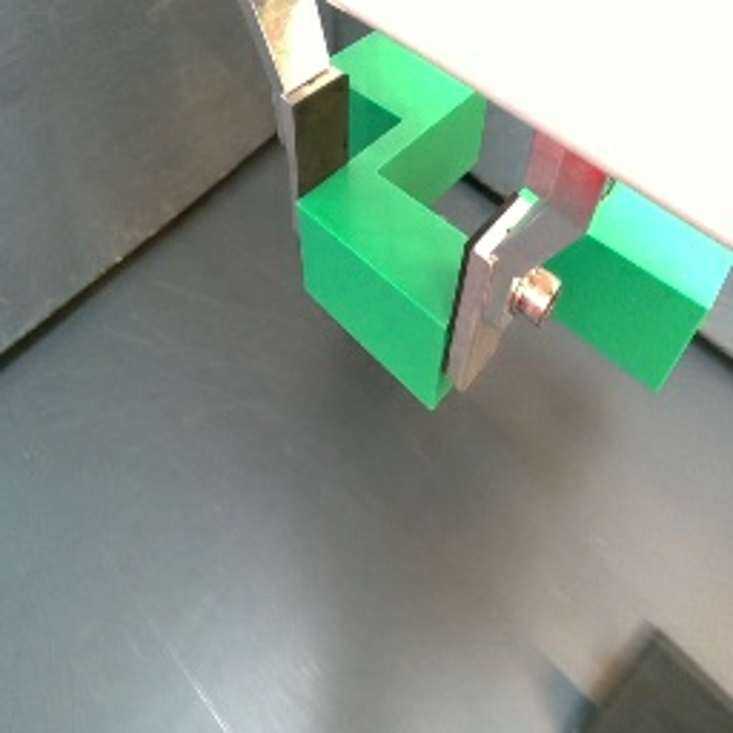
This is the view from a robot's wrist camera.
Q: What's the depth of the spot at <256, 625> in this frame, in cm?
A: Maybe 17.9 cm.
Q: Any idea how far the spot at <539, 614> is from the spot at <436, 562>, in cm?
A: Roughly 4.5 cm.
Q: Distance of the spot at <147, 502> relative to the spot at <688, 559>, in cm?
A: roughly 24.2 cm
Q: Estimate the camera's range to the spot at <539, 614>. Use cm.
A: Close to 18.5 cm.
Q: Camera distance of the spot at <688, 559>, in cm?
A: 19.8 cm from the camera.
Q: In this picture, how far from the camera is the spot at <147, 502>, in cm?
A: It's about 19.8 cm away.
